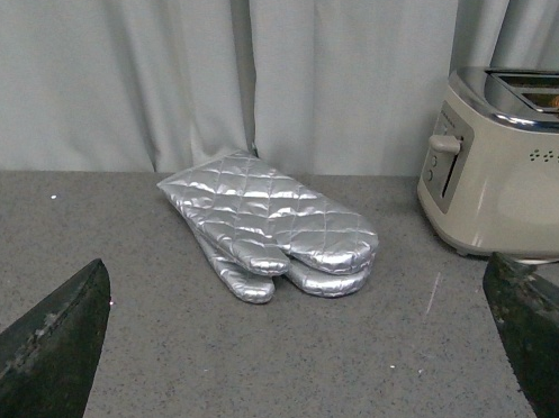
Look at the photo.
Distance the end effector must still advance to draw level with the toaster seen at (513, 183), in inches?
12.6in

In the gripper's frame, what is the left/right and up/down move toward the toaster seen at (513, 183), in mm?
right 263mm / down 160mm

